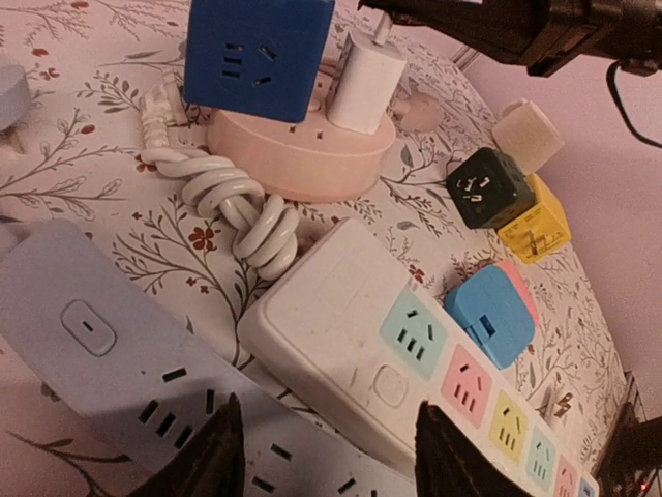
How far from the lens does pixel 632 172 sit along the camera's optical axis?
43.9cm

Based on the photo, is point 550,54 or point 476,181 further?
point 476,181

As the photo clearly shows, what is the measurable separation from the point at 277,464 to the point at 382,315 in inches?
3.00

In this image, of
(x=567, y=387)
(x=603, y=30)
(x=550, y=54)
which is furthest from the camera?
(x=567, y=387)

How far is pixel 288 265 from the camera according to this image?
14.6 centimetres

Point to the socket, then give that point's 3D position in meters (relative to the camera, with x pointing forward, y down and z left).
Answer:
(300, 157), at (0.156, -0.039, 0.012)

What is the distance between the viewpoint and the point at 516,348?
0.21 metres

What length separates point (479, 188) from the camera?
28.1cm

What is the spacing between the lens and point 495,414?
156 millimetres

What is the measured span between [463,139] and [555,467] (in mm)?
375

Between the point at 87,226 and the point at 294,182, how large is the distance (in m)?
0.10

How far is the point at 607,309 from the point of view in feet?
1.56

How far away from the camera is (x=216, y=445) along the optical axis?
0.07 m

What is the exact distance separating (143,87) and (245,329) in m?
0.16

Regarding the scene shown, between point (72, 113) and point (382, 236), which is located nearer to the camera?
point (72, 113)

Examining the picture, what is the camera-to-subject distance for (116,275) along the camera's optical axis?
0.10 metres

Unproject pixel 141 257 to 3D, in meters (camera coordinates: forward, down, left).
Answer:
(0.134, 0.006, 0.078)

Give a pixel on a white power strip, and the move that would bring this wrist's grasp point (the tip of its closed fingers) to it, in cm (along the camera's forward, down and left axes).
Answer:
(341, 311), offset (4.5, -2.5, -0.5)

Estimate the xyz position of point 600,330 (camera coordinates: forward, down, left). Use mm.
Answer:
(404, 129, -403)

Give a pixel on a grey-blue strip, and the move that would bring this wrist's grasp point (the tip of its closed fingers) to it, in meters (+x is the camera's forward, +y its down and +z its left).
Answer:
(93,352), offset (-0.009, -0.020, 0.069)
